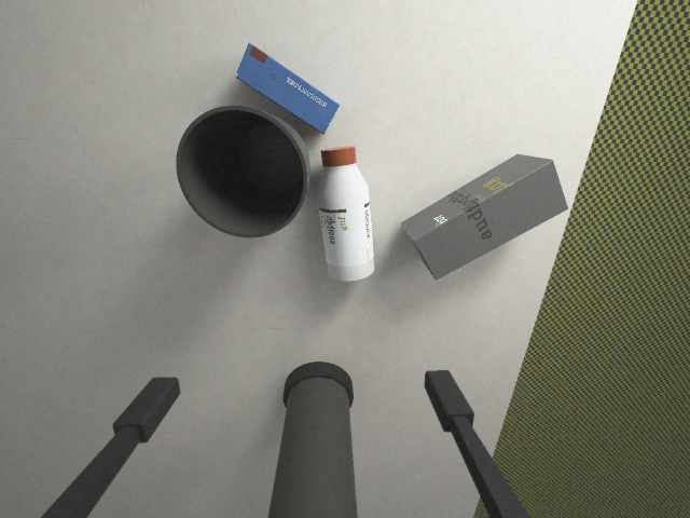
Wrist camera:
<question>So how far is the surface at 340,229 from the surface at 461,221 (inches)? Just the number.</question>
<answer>4.1</answer>
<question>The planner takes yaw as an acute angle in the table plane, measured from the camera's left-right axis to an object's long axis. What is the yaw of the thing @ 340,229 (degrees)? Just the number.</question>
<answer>84</answer>
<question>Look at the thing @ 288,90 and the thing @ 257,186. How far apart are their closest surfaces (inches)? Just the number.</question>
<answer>0.3</answer>
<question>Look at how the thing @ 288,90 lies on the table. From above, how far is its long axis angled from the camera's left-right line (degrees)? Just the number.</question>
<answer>32</answer>
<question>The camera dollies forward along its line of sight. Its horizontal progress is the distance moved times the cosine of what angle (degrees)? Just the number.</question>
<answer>66</answer>
